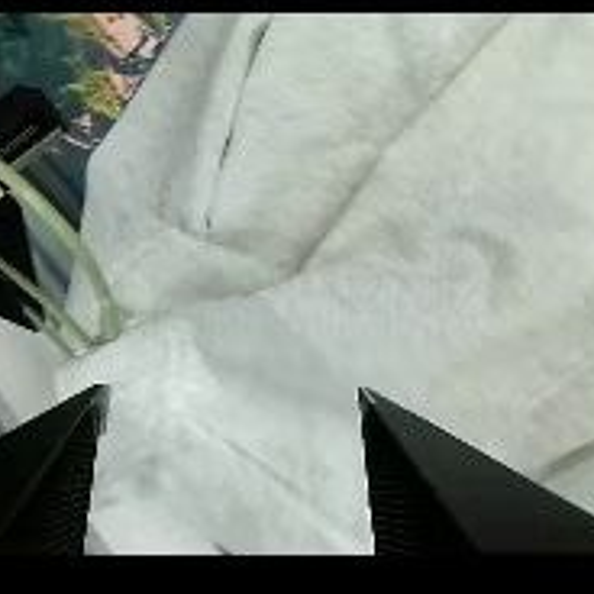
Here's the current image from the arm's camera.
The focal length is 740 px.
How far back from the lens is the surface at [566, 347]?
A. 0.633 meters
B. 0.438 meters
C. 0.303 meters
B.
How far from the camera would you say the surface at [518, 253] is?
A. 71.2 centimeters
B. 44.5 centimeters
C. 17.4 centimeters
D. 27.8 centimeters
B.
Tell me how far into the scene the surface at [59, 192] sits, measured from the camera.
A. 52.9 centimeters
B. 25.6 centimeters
A.
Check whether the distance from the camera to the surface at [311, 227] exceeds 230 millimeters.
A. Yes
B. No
A.
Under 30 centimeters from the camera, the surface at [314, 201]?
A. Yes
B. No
B.
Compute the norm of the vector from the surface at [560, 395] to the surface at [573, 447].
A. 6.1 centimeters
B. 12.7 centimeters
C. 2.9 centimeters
C.
